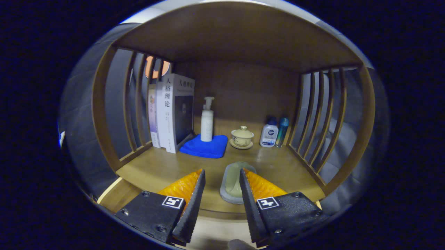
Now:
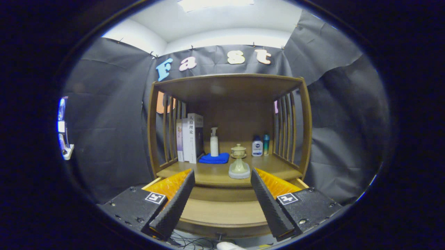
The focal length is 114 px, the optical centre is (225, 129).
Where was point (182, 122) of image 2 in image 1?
[156, 87]
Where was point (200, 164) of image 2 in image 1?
[181, 155]
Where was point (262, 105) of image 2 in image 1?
[285, 75]
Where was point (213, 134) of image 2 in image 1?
[207, 108]
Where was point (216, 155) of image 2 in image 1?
[208, 139]
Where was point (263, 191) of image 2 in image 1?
on the gripper
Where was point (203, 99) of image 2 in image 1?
[197, 54]
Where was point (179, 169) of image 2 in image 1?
[147, 166]
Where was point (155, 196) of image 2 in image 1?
on the gripper
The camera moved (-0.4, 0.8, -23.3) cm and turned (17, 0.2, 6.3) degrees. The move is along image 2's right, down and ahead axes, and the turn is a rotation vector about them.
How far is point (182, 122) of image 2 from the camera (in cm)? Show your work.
Same point in image 1: (156, 87)
Lens distortion: too large to triangulate
Depth by eye ≈ 53.5 cm
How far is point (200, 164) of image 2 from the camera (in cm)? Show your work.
Same point in image 1: (181, 155)
Lens distortion: too large to triangulate
Depth by eye ≈ 51.4 cm
